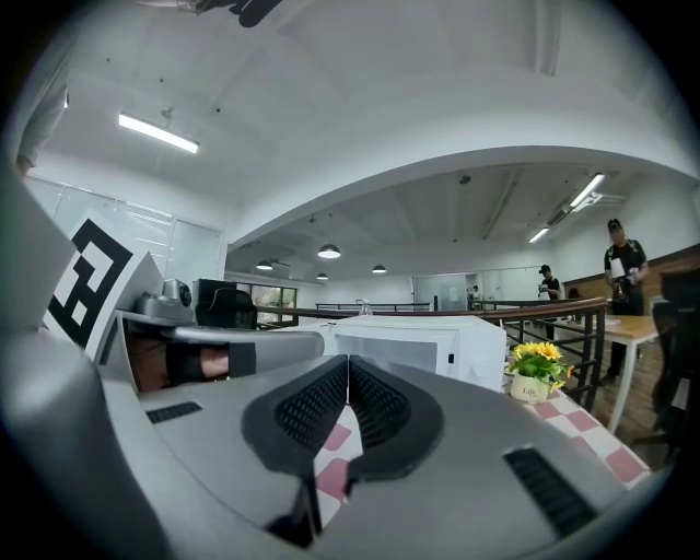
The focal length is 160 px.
Now determine: the spot at pixel (233, 266) or the spot at pixel (209, 287), which is farther from the camera?
A: the spot at pixel (209, 287)
B: the spot at pixel (233, 266)
B

the depth at the spot at pixel (277, 194)?
A: 3.84m
B: 12.86m
C: 2.10m
D: 7.03m
C

If I'm looking through this camera, how far away is the spot at pixel (289, 197)?
A: 0.20m
B: 1.92m
C: 0.91m
D: 0.43m
B

how far away is the spot at pixel (208, 278) from the camera in this shot
A: 2.49m
B: 1.21m
A

From the camera, how far is the spot at pixel (422, 167)?
A: 1.16m
B: 2.23m
A

Estimate the distance between the camera and the spot at pixel (223, 231).
A: 5.68m
B: 2.69m
B

Can you measure the spot at pixel (233, 266) to the spot at pixel (289, 197)?
A: 4.37m
B: 7.21m
A

